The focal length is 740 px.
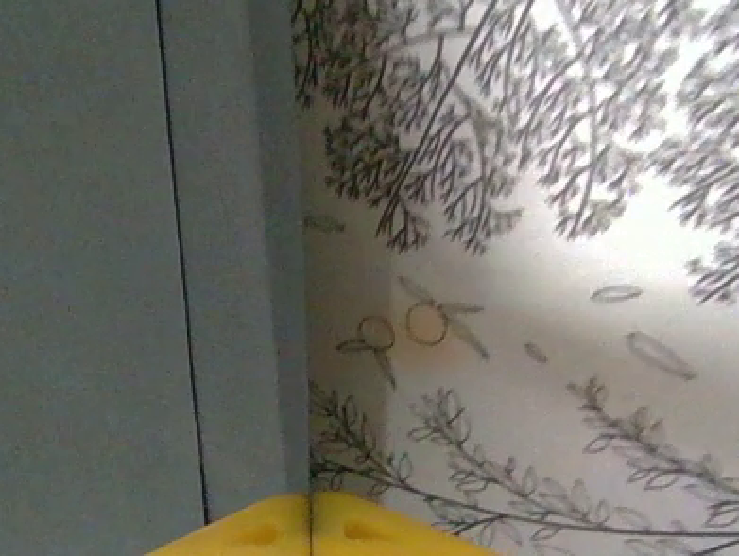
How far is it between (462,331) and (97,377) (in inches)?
3.20

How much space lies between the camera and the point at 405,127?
10.9 cm

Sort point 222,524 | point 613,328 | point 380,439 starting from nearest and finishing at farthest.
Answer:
1. point 222,524
2. point 613,328
3. point 380,439

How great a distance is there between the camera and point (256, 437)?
0.131 meters

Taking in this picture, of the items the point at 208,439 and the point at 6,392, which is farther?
the point at 6,392

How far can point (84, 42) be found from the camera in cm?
13.1

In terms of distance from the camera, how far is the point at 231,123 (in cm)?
11.8

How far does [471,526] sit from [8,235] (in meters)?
0.113

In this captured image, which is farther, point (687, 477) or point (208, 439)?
point (208, 439)

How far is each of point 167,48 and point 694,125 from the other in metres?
0.082

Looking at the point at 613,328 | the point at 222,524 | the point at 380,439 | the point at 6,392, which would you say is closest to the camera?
the point at 222,524

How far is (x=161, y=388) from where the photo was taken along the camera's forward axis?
14.1 centimetres

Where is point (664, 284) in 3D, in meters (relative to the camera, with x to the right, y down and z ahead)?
(0.038, 0.001, 0.098)

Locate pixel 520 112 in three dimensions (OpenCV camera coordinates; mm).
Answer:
(20, -22, 101)

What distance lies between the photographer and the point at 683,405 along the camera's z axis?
10.1 cm

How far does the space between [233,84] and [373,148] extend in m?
0.025

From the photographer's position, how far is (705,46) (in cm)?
8.9

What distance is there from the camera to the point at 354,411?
127 mm

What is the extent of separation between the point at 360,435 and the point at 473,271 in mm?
37

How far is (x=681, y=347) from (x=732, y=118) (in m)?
0.029

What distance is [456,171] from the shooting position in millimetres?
107

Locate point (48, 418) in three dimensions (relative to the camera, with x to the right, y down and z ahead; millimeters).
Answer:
(-74, 32, 164)
